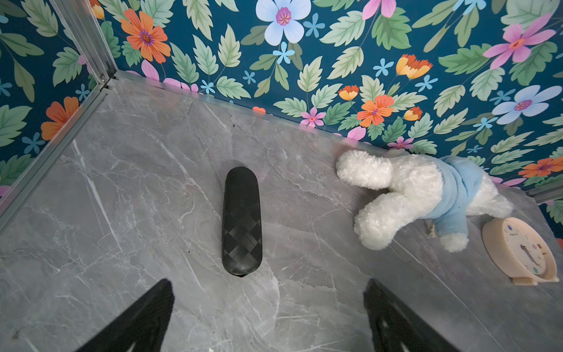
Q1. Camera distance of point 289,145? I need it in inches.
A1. 17.4 inches.

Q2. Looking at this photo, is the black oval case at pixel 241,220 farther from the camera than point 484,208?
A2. Nope.

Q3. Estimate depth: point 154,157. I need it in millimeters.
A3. 352 millimeters.

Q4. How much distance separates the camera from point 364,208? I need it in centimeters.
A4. 37.0 centimeters.

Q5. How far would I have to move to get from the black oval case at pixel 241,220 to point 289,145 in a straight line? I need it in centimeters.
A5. 20.7 centimeters.

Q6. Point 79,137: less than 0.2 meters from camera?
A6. Nope.

